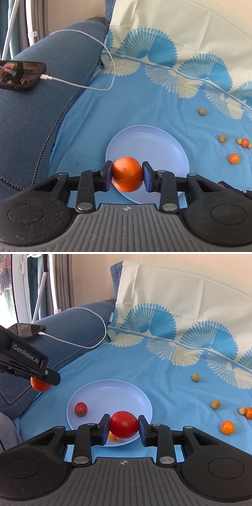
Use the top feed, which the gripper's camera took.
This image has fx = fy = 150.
Farther one, the pale plate at pixel (163, 143) or the phone at pixel (12, 75)? Tell me briefly. -> The pale plate is the more distant one.
Farther one, the point at (146, 75) or the point at (108, 115)? Tell me briefly. -> The point at (146, 75) is the more distant one.
Farther one, the point at (66, 40) or the point at (163, 94)? Tell me briefly. -> The point at (163, 94) is the more distant one.
Farther one, the point at (211, 136) or the point at (192, 95)? Tell me briefly. -> The point at (192, 95) is the more distant one.
